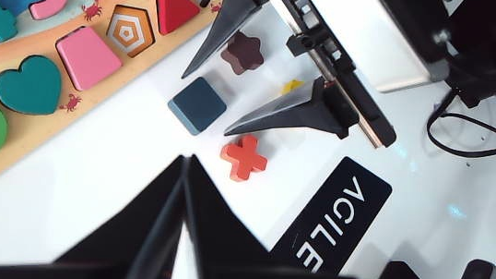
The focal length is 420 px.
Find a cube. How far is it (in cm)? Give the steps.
Pixel: (196, 104)
Edge pixels: (184, 89), (212, 123)
Apparent size = √((212 − 184)² + (123 − 89)²) = 44 px
Physical size ≈ 3.0 cm
Depth = focal length × physical size / apparent size = 420 × 3.0 / 44 = 28.6 cm
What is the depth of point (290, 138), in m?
0.37
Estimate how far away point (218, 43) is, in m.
0.25
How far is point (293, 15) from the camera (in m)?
0.24
